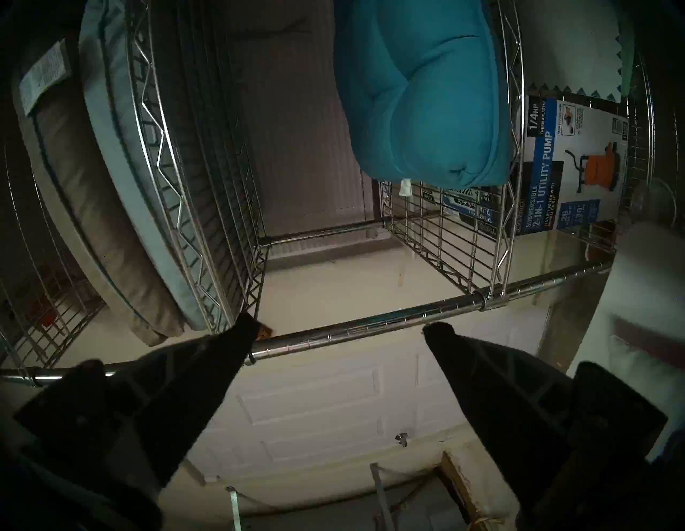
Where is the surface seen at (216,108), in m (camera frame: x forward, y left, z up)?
(0.436, 0.227, 0.283)

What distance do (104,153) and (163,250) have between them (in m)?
0.131

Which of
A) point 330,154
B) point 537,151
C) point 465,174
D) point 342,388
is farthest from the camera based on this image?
point 342,388

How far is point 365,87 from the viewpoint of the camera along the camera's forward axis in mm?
414

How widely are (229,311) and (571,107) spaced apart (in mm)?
566

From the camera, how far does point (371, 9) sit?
1.001 feet

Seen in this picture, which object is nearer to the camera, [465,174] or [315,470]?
[465,174]

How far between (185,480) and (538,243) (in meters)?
2.172

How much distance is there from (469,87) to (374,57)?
0.187 metres

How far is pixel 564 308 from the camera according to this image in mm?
1143

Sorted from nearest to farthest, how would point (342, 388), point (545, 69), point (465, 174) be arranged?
point (465, 174)
point (545, 69)
point (342, 388)

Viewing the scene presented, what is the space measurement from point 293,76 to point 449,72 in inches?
23.99

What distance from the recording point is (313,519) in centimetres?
132.8

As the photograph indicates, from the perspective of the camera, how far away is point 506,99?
23.0 centimetres

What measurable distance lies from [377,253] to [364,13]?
63.9cm

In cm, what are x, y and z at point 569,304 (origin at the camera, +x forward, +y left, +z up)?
(111.4, -111.4, -19.7)

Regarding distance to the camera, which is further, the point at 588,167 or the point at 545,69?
the point at 545,69

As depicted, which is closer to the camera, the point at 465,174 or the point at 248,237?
the point at 465,174

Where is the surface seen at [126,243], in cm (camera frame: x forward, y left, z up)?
(28.6, 26.3, 2.5)

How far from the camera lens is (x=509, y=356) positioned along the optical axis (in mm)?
76

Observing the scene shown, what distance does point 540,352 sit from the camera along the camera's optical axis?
132.2cm

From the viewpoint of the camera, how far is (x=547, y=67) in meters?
0.434

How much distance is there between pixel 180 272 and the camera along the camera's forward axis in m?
0.318
